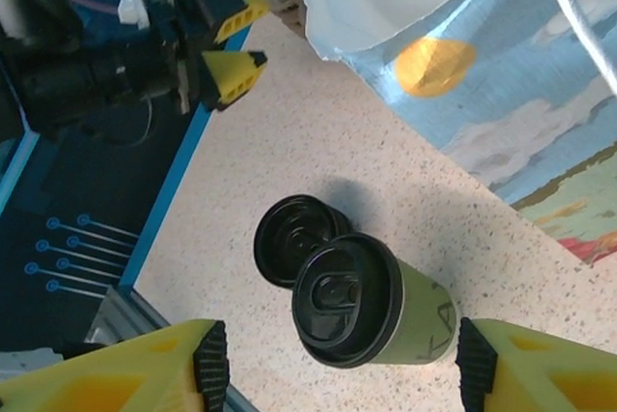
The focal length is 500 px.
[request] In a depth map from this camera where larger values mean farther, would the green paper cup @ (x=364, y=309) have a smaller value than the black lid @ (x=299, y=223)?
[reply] yes
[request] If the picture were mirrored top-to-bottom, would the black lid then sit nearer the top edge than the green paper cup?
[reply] no
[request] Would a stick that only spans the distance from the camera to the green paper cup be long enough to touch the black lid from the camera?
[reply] no
